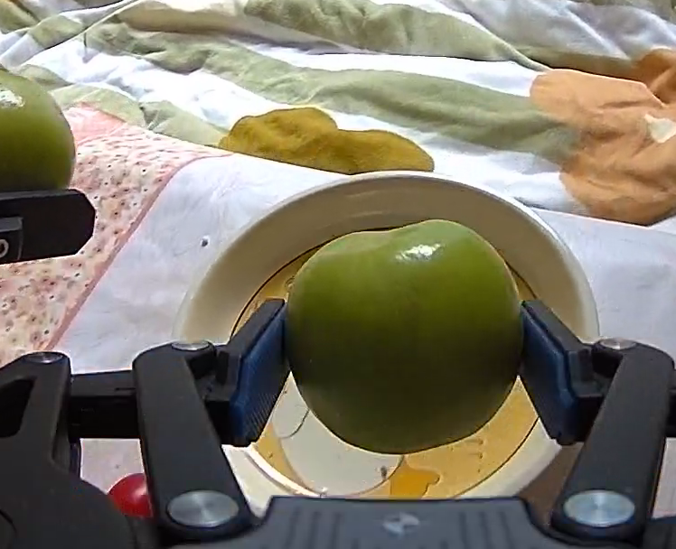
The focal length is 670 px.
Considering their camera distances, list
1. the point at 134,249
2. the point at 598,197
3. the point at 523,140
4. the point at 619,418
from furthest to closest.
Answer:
the point at 523,140 > the point at 598,197 > the point at 134,249 > the point at 619,418

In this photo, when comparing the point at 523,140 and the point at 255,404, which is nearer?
the point at 255,404

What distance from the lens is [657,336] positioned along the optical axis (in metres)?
0.31

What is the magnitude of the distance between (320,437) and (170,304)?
0.13 meters

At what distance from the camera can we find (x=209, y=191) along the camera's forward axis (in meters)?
0.44

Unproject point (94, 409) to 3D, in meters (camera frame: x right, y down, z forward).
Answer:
(-0.036, 0.021, 0.094)

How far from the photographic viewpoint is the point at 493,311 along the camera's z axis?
121 mm

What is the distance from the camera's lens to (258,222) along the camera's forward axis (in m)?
0.36

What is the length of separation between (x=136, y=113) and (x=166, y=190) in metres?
0.45

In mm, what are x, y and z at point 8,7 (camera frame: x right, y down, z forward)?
(-587, -437, 1008)

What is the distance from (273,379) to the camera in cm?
12.4

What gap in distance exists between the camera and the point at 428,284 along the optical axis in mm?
119

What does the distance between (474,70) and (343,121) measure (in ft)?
0.51

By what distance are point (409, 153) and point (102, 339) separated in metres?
0.39

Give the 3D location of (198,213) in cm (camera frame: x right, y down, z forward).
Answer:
(-9.0, -3.7, 42.5)

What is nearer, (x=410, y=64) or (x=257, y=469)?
(x=257, y=469)

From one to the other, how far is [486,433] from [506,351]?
18.4 cm

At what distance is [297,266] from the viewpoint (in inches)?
14.66

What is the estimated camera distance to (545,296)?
318 mm

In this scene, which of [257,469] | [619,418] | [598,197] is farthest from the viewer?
[598,197]

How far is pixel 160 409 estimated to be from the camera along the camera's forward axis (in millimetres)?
86

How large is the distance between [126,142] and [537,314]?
454mm

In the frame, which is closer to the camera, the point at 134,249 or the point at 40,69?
the point at 134,249
